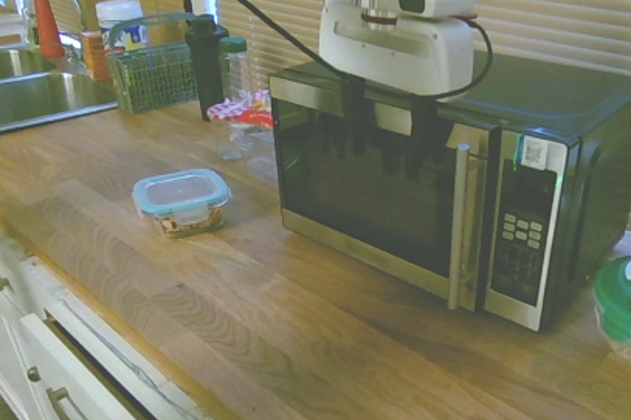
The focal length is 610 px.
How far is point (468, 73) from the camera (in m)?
0.603
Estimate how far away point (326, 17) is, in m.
0.686
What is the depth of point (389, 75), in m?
0.643
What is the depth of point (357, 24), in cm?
65.8
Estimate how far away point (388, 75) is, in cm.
64.5
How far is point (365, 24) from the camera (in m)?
0.650
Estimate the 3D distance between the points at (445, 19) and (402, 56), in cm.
6.5
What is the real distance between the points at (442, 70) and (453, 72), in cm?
1.1
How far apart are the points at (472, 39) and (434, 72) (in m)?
0.047
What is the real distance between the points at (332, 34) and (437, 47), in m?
0.162
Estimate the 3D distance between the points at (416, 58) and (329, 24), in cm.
13.5
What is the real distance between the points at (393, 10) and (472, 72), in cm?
9.9
